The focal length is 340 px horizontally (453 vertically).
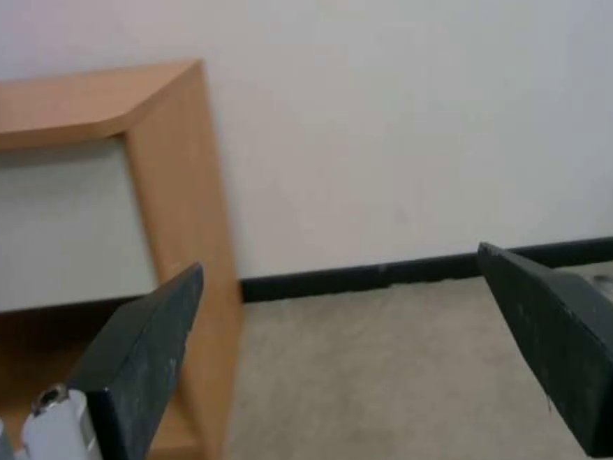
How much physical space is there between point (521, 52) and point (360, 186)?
41.7cm

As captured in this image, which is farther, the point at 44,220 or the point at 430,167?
the point at 430,167

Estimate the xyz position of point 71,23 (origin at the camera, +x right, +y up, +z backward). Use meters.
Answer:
(-0.450, 0.297, -0.656)

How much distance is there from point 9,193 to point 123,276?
13.6cm

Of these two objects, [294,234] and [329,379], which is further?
[294,234]

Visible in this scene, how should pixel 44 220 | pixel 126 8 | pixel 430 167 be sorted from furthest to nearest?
pixel 430 167
pixel 126 8
pixel 44 220

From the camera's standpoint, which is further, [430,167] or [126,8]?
[430,167]

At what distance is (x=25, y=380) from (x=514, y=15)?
112.5 centimetres

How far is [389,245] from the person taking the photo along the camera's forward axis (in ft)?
2.948

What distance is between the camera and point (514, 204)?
87.8cm

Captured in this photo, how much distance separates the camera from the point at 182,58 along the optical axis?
693mm

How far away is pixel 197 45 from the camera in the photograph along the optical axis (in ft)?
2.251

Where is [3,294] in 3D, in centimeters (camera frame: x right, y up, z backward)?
(-39.1, -6.2, -44.5)

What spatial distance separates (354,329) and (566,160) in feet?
2.084

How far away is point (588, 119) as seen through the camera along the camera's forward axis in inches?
31.64

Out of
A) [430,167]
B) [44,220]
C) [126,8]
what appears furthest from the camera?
[430,167]

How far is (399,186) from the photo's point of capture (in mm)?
836

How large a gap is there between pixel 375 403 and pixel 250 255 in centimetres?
41.1

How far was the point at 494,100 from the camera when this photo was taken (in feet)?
2.531

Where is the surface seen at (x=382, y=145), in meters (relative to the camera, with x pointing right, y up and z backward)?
(0.178, 0.149, -0.794)

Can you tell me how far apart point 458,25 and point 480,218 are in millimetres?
379

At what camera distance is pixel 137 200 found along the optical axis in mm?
398

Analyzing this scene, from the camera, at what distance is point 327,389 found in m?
0.674
